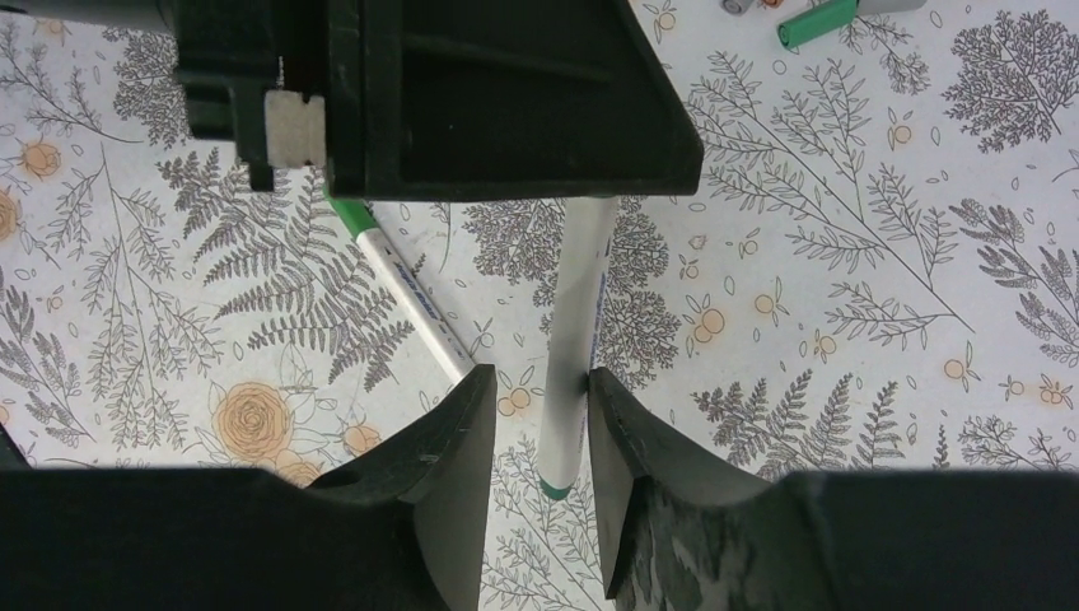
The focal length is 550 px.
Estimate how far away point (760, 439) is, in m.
0.251
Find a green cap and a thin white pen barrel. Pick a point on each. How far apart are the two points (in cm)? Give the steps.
Green cap: at (803, 26), depth ≈ 23.8 cm
Thin white pen barrel: at (589, 213), depth ≈ 13.6 cm
Difference in the image plane ≈ 14.3 cm
Depth difference = 23.8 − 13.6 = 10.2 cm
Total distance = √(difference in the image plane² + depth difference²) = √(14.3² + 10.2²) = 17.6 cm
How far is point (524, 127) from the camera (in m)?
0.104
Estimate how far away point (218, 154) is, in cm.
27.1
